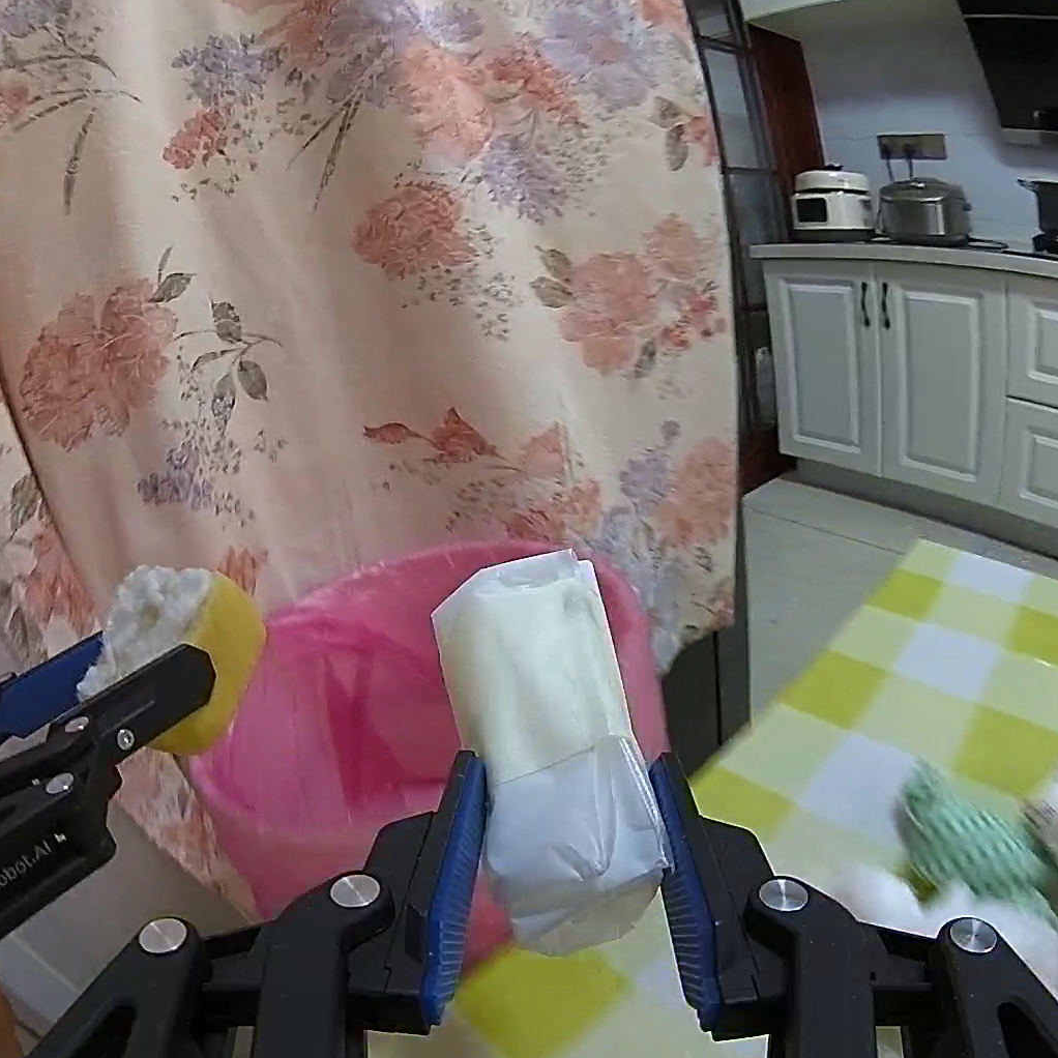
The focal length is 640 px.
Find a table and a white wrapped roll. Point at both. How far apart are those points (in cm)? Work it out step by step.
Table: at (948, 679), depth ≈ 31.6 cm
White wrapped roll: at (555, 741), depth ≈ 11.6 cm
Difference in the image plane ≈ 22.5 cm
Depth difference = 31.6 - 11.6 = 20.0 cm
Distance = sqrt(difference in the image plane^2 + depth difference^2) = sqrt(22.5^2 + 20.0^2) = 30.1 cm
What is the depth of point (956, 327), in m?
1.29
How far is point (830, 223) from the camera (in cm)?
151.6
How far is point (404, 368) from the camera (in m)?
0.42
